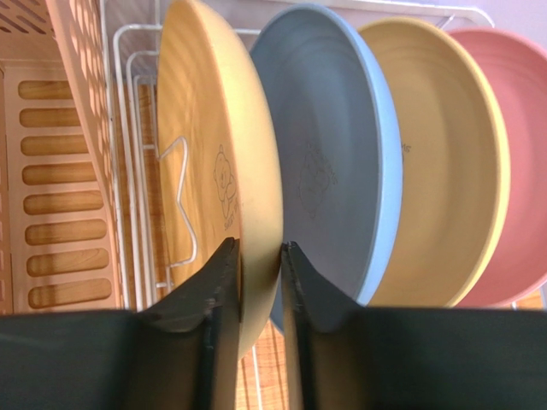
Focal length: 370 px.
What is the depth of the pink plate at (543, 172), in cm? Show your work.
Physical size ~ 15.1 cm
Opposite edges: (521, 36), (530, 292)
Size in the image = sqrt((530 - 521)**2 + (292 - 36)**2) = 256 px
Depth = focal length * physical size / size in the image = 370 * 15.1 / 256 = 21.8 cm
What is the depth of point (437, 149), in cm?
21.7
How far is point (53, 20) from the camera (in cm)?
11.0
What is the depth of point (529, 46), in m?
0.209
